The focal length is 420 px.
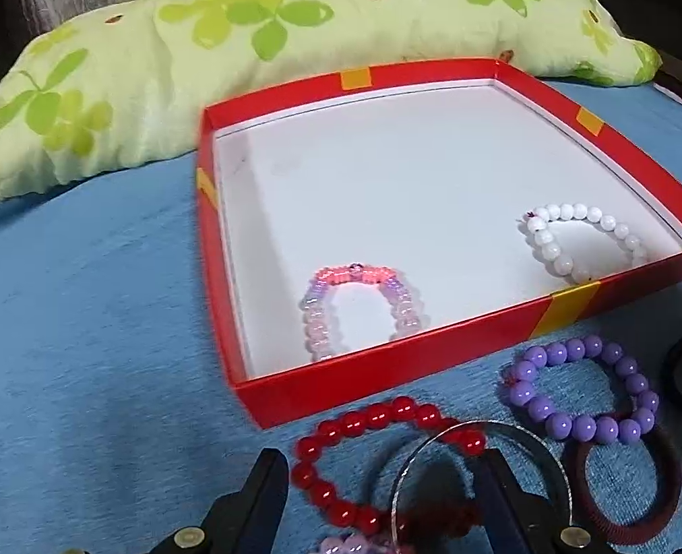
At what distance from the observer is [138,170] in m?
0.314

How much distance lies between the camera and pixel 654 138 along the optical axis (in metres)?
0.300

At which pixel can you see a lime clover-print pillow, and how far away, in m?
(270, 38), 0.308 m

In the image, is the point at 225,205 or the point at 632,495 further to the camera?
the point at 225,205

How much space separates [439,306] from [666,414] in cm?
11.0

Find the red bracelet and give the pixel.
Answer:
[341, 436]

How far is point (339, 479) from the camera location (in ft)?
0.423

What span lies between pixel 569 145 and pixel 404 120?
0.406 ft

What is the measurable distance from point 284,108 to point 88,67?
18.4cm

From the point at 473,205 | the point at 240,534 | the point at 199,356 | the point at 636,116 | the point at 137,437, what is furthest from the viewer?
the point at 636,116

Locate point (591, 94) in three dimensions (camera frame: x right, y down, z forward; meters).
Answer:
(0.266, -0.218, 0.368)

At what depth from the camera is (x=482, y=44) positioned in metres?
0.332

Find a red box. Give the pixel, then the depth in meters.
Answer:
[647, 173], 0.212 meters

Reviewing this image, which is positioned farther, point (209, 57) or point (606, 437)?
point (209, 57)

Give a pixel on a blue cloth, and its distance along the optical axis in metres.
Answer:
[41, 362], 0.183 metres

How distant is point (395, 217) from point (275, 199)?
7.3 cm

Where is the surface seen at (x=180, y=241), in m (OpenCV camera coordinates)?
(-0.095, -0.023, 0.232)

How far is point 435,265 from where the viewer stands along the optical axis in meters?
0.187

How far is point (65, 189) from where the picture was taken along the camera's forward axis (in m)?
0.328

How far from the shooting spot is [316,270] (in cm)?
19.3

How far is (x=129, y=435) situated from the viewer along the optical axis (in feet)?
0.487
